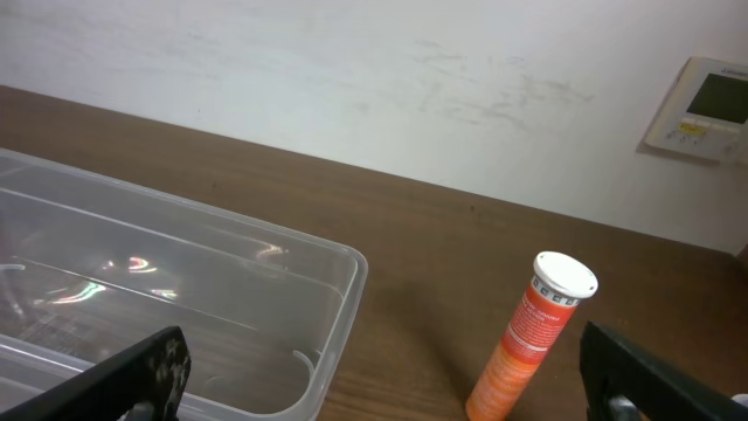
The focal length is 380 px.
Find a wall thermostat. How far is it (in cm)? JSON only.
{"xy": [704, 108], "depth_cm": 50.1}
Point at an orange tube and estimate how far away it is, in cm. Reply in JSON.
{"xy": [532, 340], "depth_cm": 22.3}
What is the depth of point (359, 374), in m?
0.288
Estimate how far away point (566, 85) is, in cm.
52.4
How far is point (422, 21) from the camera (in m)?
0.514
